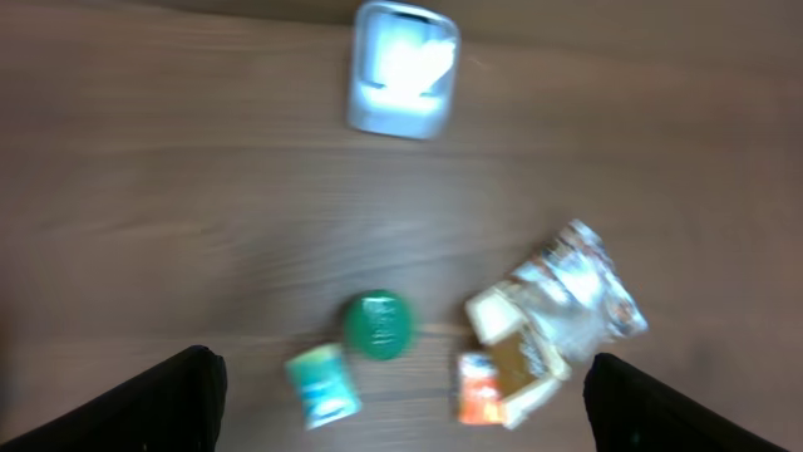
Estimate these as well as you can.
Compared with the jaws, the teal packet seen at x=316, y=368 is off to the left.
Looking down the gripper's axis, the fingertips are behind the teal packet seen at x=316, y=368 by 24 centimeters.
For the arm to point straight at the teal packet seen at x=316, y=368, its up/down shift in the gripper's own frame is 24 centimeters down.
